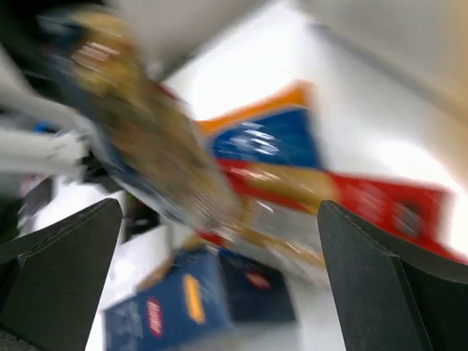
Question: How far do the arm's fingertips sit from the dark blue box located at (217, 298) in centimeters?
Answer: 22 cm

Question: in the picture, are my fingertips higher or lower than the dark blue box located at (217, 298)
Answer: higher

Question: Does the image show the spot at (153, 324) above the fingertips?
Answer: no

